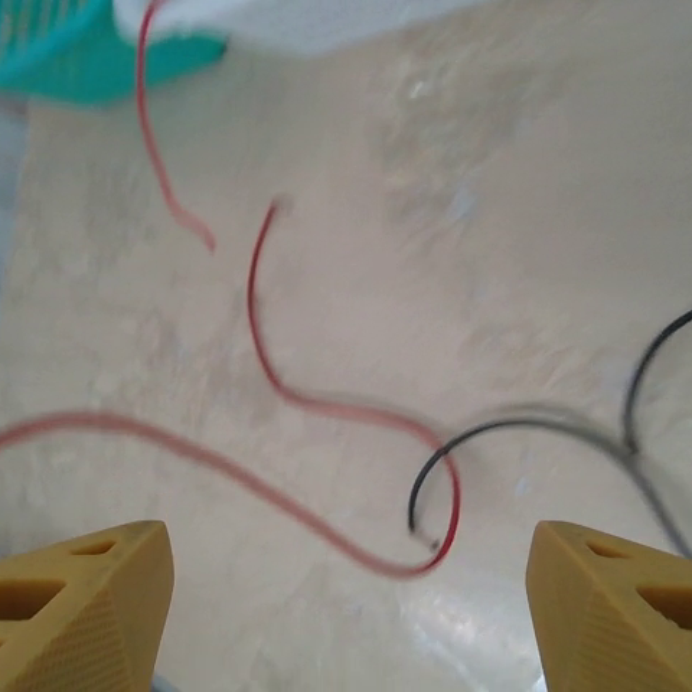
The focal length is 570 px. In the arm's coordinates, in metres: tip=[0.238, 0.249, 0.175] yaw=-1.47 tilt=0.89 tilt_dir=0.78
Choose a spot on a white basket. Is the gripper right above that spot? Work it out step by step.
White basket: pixel (310, 28)
Going straight down, the gripper lands at: (609, 490)
Offset right in the image ~ -0.114 m
Offset up in the image ~ 0.228 m
Image right, in the arm's axes = (cos(yaw), sin(yaw)) = (cos(-1.47), sin(-1.47)) = (0.101, -0.995)
Image up, in the arm's axes = (-sin(yaw), cos(yaw)) = (0.995, 0.101)
Move = offset right * image right + offset up * image up = -0.114 * (0.101, -0.995) + 0.228 * (0.995, 0.101) = (0.215, 0.136) m
Target = tip + move = (0.238, 0.249) + (0.215, 0.136) = (0.453, 0.385) m
Distance to move = sqrt(0.215**2 + 0.136**2) = 0.254 m
Lined up (within 0.02 m)? 0.254 >= 0.02, so no
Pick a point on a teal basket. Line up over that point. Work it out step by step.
Teal basket: pixel (51, 49)
Going straight down, the gripper lands at: (609, 490)
Offset right in the image ~ -0.265 m
Offset up in the image ~ 0.249 m
Image right, in the arm's axes = (cos(yaw), sin(yaw)) = (cos(-1.47), sin(-1.47)) = (0.101, -0.995)
Image up, in the arm's axes = (-sin(yaw), cos(yaw)) = (0.995, 0.101)
Move = offset right * image right + offset up * image up = -0.265 * (0.101, -0.995) + 0.249 * (0.995, 0.101) = (0.221, 0.289) m
Target = tip + move = (0.238, 0.249) + (0.221, 0.289) = (0.459, 0.538) m
Distance to move = sqrt(0.221**2 + 0.289**2) = 0.364 m
Already lined up (within 0.02 m)? 0.364 >= 0.02, so no
